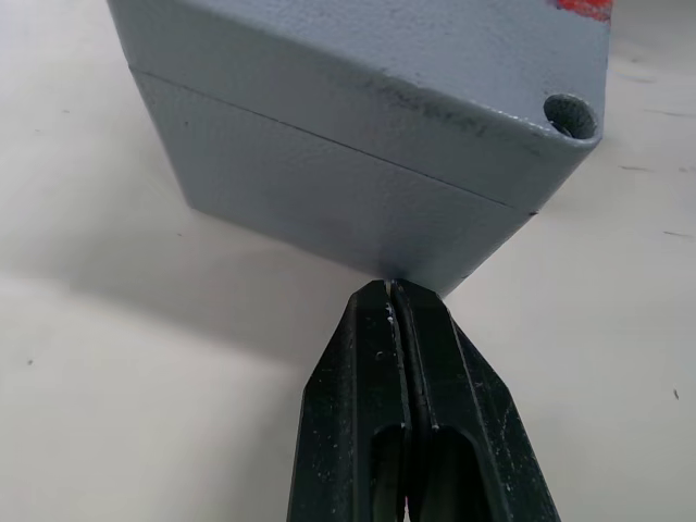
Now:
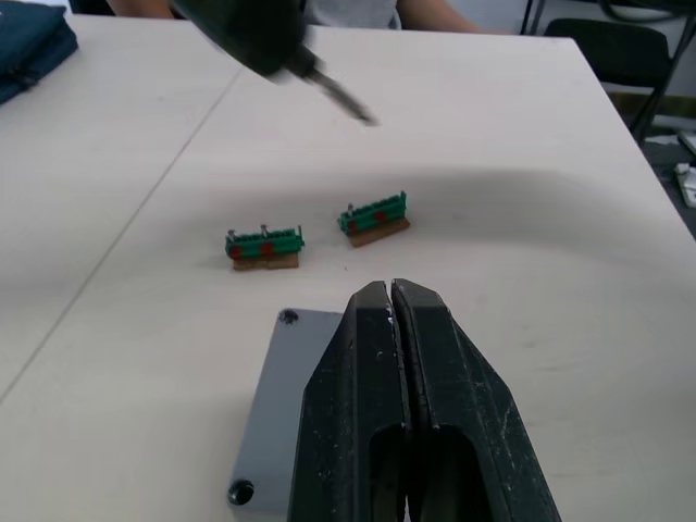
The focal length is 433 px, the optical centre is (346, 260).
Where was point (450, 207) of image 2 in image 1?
out of view
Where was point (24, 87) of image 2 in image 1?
out of view
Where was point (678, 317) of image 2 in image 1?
out of view
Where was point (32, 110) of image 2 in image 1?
out of view
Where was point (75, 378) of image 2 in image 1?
out of view
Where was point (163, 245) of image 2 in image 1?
out of view
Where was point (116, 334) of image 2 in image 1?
out of view
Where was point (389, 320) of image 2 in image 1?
on the gripper
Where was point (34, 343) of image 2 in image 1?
out of view
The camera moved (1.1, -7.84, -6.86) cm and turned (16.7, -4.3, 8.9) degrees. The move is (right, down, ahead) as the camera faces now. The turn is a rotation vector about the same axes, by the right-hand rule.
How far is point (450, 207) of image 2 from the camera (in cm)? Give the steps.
Match in image 1: out of view, so can't triangulate
Estimated depth: about 31.3 cm
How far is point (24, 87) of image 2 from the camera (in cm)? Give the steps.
Match in image 1: out of view, so can't triangulate
Estimated depth: about 43.5 cm
